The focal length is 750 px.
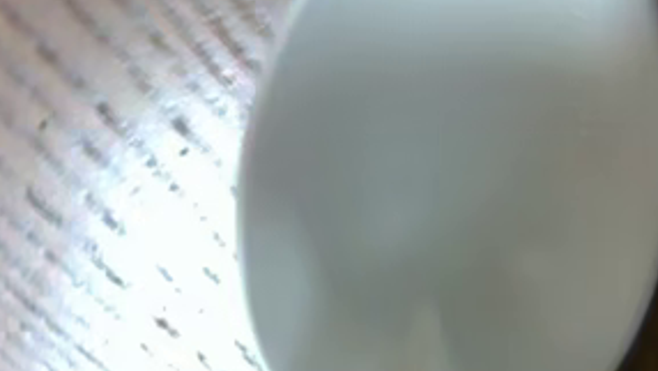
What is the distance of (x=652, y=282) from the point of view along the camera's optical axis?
0.073 m

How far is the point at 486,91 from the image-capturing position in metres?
0.068

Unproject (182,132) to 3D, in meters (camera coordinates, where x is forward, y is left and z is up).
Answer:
(0.077, 0.014, 0.005)

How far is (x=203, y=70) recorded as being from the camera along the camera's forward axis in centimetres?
7.5

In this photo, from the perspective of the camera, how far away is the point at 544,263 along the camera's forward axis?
0.072 metres

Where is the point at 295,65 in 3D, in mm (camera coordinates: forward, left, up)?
(71, 3, 11)

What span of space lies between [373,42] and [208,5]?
0.016 m

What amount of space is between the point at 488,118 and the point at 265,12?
0.022 metres

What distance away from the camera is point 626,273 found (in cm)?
7.2

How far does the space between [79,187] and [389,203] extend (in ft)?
0.106

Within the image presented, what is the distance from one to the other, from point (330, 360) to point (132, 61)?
0.036 metres

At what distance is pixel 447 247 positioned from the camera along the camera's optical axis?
74mm

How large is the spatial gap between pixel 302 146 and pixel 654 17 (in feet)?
0.112

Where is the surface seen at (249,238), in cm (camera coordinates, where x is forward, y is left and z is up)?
(7.9, 0.8, -0.6)

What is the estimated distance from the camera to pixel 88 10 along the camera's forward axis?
7.5 centimetres

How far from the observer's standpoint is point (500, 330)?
76mm

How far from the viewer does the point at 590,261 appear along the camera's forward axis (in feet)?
0.235
